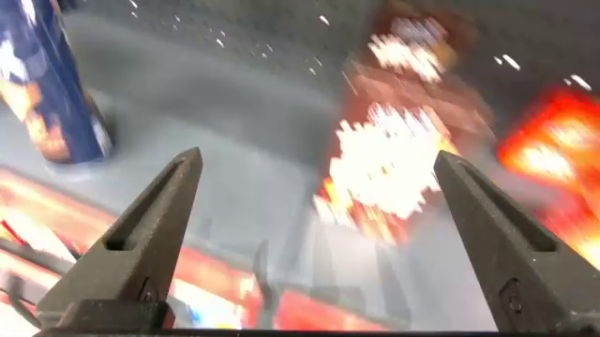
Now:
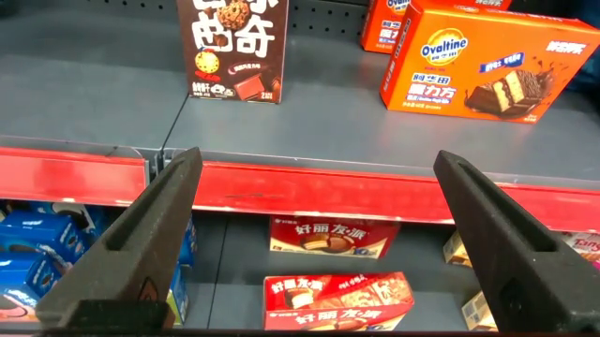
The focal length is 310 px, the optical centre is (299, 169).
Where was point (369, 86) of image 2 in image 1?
hidden
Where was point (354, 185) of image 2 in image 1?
out of view
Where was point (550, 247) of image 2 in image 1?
on the gripper
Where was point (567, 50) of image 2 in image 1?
out of view
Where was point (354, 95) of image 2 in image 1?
hidden
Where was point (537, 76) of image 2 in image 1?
out of view
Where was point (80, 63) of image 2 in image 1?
[221, 140]
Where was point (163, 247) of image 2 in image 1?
on the gripper
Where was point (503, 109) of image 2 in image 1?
out of view
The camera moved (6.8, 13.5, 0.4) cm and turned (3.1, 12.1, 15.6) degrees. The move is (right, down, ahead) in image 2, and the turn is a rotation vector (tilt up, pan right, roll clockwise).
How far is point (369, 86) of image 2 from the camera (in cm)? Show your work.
In image 1: hidden, so can't triangulate
Depth ~ 36.9 cm
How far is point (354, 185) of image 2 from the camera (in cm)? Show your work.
In image 1: out of view, so can't triangulate
Depth ~ 25.9 cm
